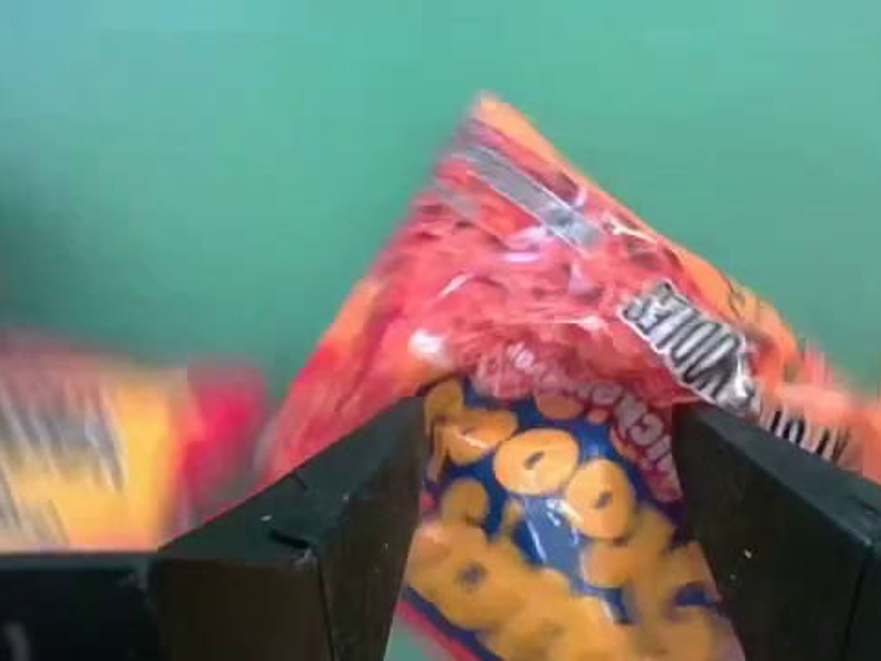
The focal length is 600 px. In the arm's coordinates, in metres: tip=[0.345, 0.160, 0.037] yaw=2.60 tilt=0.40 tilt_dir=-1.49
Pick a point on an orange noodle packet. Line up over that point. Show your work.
Orange noodle packet: pixel (564, 349)
Spot straight below the gripper: (564, 433)
Offset right in the picture ≈ 0.001 m
Offset up in the picture ≈ 0.016 m
Picture right, in the arm's axes = (cos(yaw), sin(yaw)) = (cos(2.60), sin(2.60)) = (-0.857, 0.516)
Picture up, in the arm's axes = (-sin(yaw), cos(yaw)) = (-0.516, -0.857)
Move = offset right × picture right + offset up × picture up = 0.001 × (-0.857, 0.516) + 0.016 × (-0.516, -0.857) = (-0.009, -0.013) m
Target = tip + move = (0.345, 0.160) + (-0.009, -0.013) = (0.336, 0.147) m
Distance to move = √((-0.009)² + (-0.013)²) = 0.016 m
Already lined up (within 0.02 m)? 0.016 < 0.02, so yes
